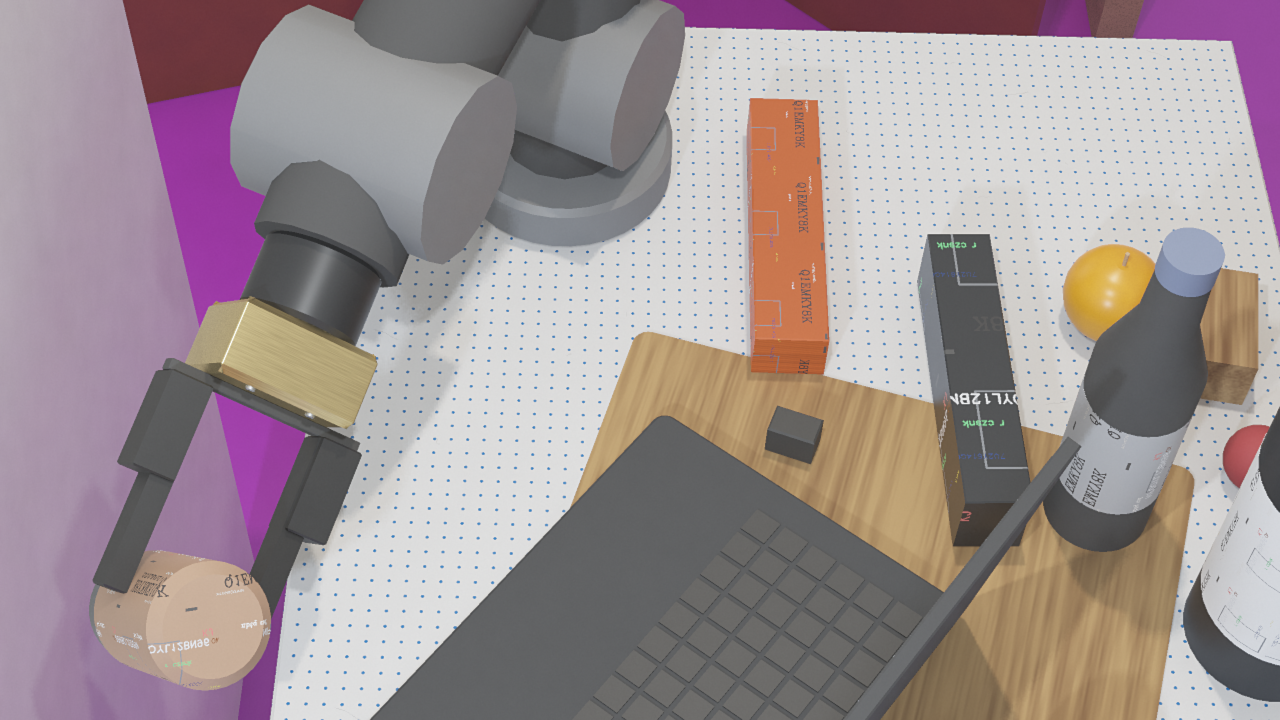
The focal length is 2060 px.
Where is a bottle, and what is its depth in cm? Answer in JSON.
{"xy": [1137, 401], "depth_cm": 105.4}
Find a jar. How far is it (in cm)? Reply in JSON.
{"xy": [185, 620], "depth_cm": 96.7}
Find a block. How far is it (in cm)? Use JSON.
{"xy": [793, 434], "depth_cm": 118.1}
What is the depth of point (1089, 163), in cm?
134.5
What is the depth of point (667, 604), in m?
1.124
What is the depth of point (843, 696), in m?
1.093
